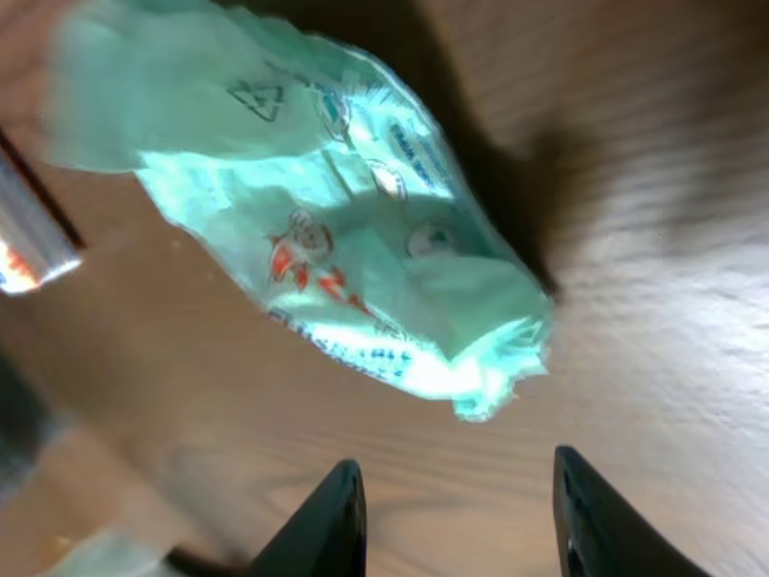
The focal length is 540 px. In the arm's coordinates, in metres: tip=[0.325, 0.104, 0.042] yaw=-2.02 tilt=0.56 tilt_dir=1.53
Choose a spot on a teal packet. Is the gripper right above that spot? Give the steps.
Teal packet: at (278, 142)
Spot straight below the gripper: (514, 387)
Offset right in the picture ≈ -0.042 m
Offset up in the picture ≈ 0.051 m
Picture right, in the arm's axes = (cos(yaw), sin(yaw)) = (cos(-2.02), sin(-2.02)) = (-0.434, -0.901)
Picture up, in the arm's axes = (-sin(yaw), cos(yaw)) = (0.901, -0.434)
Move = offset right · picture right + offset up · picture up = -0.042 · (-0.434, -0.901) + 0.051 · (0.901, -0.434) = (0.064, 0.016) m
New position = tip + move = (0.325, 0.104) + (0.064, 0.016) = (0.389, 0.120) m
Distance to move = √(0.064² + 0.016²) = 0.066 m
Lined up (within 0.02 m)? 0.066 ≥ 0.02, so no
